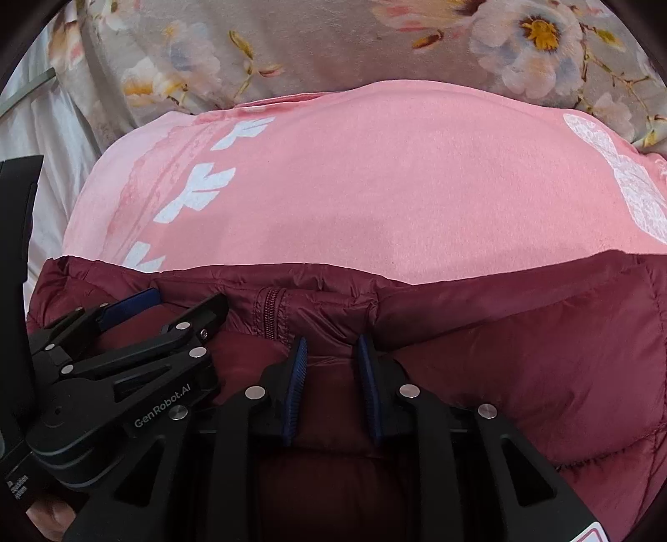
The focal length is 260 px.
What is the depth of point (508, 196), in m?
0.170
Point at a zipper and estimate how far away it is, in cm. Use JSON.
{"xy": [272, 296], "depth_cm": 13.2}
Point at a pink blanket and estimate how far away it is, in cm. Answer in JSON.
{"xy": [411, 181], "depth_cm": 20.6}
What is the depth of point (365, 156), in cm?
23.9
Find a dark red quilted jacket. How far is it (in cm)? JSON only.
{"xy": [452, 341], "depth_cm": 9.5}
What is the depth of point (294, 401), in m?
0.080
